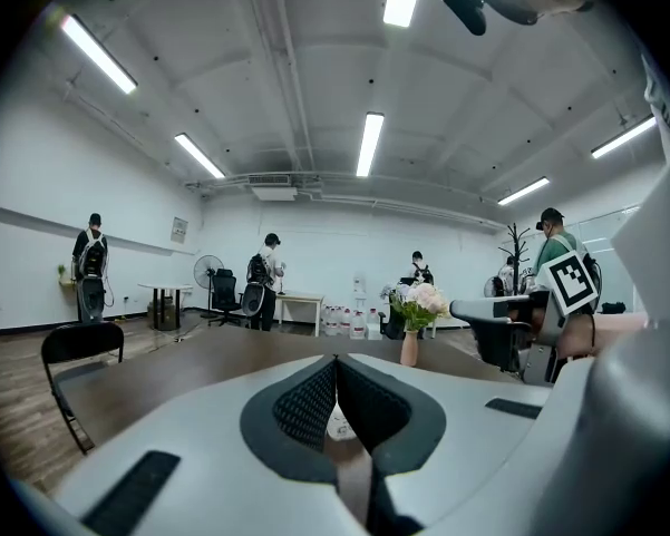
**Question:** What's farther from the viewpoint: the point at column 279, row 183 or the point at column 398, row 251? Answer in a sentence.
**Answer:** Of the pair the point at column 279, row 183 and the point at column 398, row 251, the one farther out is the point at column 398, row 251.

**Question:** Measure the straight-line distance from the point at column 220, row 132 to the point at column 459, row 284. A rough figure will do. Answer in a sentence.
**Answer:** The Euclidean distance from the point at column 220, row 132 to the point at column 459, row 284 measures 5.8 m.

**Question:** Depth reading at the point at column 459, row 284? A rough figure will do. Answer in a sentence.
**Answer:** From the look of it, the point at column 459, row 284 is 3.5 m from the camera.

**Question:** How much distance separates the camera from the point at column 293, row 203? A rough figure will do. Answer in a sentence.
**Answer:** Relative to the camera, the point at column 293, row 203 sits at a depth of 3.7 m.

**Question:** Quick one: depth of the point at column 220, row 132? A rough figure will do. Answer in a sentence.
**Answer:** From where the picture was taken, the point at column 220, row 132 is about 2.0 m away.

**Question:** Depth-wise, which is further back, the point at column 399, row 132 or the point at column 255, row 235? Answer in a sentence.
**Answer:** When the point at column 399, row 132 and the point at column 255, row 235 are compared by camera distance, the farther is the point at column 255, row 235.

